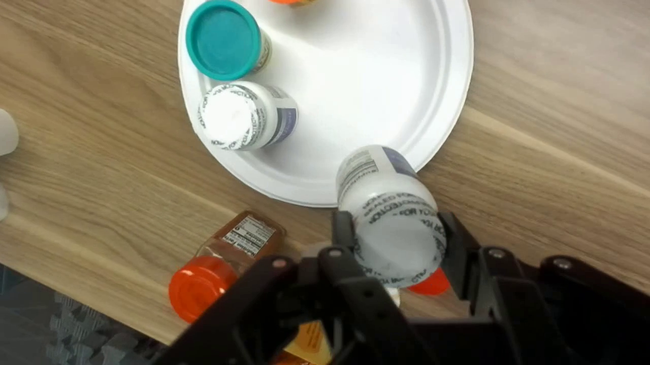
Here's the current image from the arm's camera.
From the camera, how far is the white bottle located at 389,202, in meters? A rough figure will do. 0.15m
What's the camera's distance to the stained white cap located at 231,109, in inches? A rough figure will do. 9in
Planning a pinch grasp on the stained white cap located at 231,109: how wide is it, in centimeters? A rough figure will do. 4cm
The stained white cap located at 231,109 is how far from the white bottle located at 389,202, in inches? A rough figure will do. 5in
